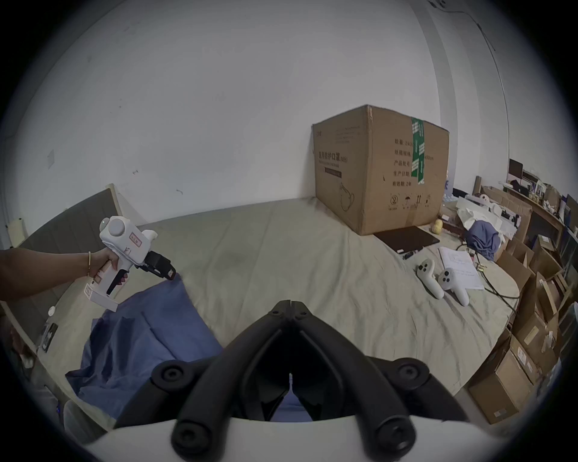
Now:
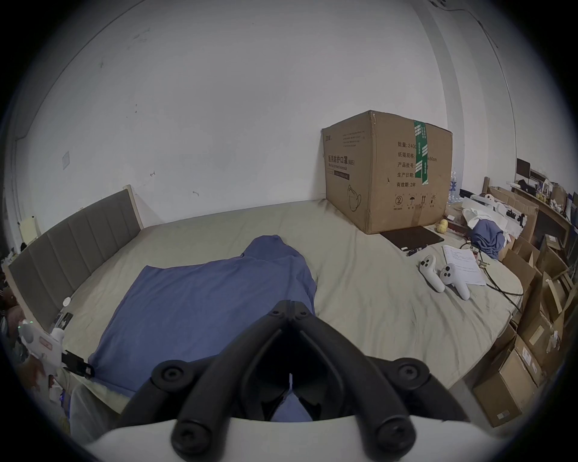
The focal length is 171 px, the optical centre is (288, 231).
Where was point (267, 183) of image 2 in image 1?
[254, 181]
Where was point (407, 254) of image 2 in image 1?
[404, 257]
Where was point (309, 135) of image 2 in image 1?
[300, 130]
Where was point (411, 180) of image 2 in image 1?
[406, 179]
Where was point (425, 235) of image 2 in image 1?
[420, 236]
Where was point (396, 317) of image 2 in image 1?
[395, 327]
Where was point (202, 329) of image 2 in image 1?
[186, 344]
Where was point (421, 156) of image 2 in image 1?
[418, 154]
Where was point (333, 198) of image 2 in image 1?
[323, 197]
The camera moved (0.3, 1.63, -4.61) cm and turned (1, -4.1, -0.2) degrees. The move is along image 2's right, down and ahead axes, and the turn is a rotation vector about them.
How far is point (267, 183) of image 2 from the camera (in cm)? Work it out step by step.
Same point in image 1: (254, 181)
Lens distortion: small
With the camera's turn undone = (254, 181) rotated by (-1, 4.1, 0.2) degrees = (267, 185)
Shift in y = 185 − 183 = 2 px, too small to triangulate
Estimated depth ≈ 112.8 cm
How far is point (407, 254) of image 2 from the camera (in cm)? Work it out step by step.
Same point in image 1: (404, 257)
Lens distortion: too large to triangulate
Estimated depth ≈ 51.3 cm
